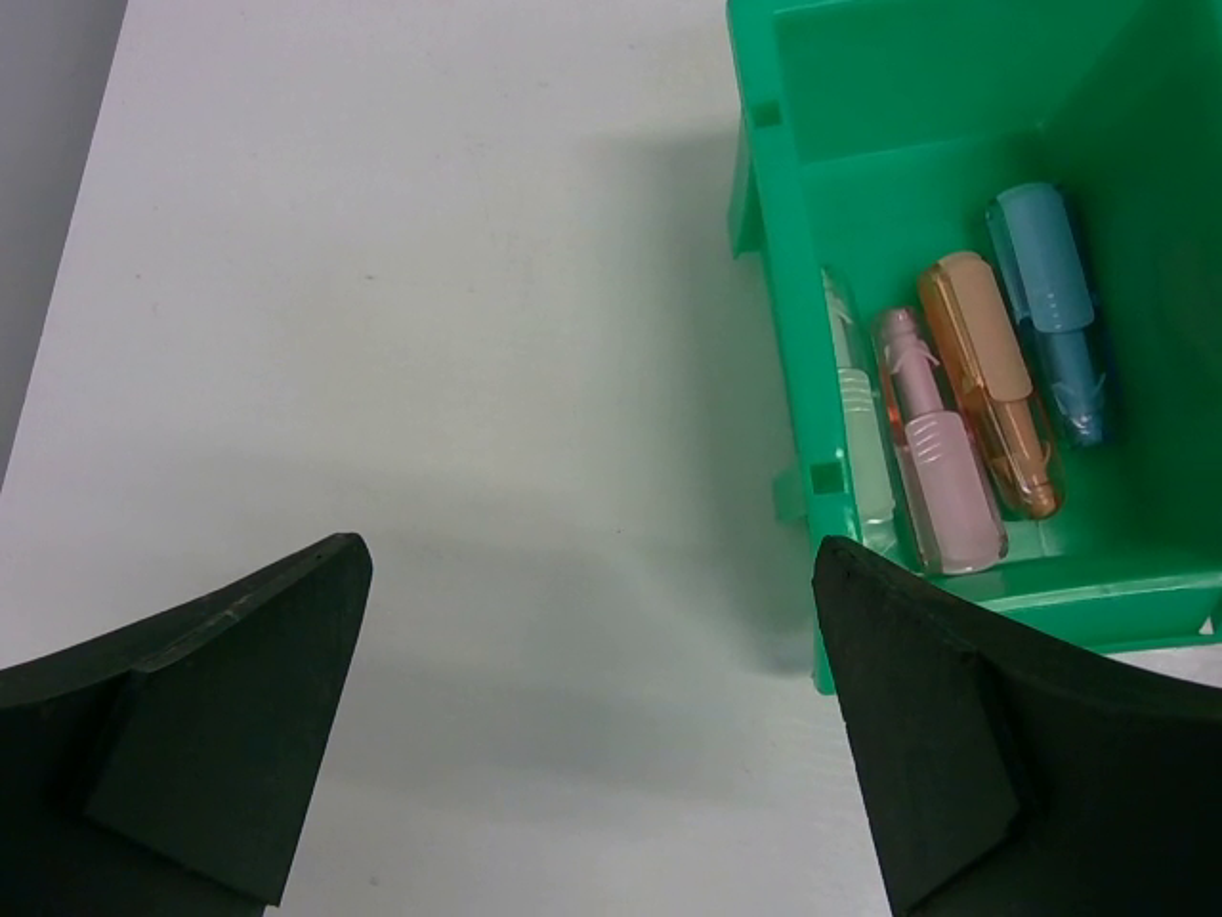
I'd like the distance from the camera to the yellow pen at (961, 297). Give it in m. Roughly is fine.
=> 0.23 m
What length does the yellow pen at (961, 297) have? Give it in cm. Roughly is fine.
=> 8 cm
